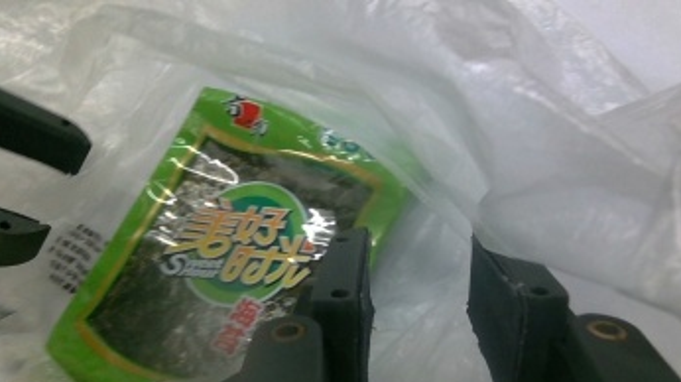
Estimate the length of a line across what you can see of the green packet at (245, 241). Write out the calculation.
Real size: about 10.8 cm
Edges: (159, 381), (317, 127)
Apparent size = sqrt((317 - 159)^2 + (381 - 127)^2) = 299 px
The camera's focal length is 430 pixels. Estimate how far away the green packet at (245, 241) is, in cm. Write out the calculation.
Depth = focal length * real size / apparent size = 430 * 10.8 / 299 = 15.5 cm
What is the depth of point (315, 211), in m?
0.162
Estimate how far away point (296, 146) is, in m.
0.171
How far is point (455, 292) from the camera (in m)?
0.164
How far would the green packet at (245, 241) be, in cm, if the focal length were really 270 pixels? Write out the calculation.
Depth = focal length * real size / apparent size = 270 * 10.8 / 299 = 9.8 cm
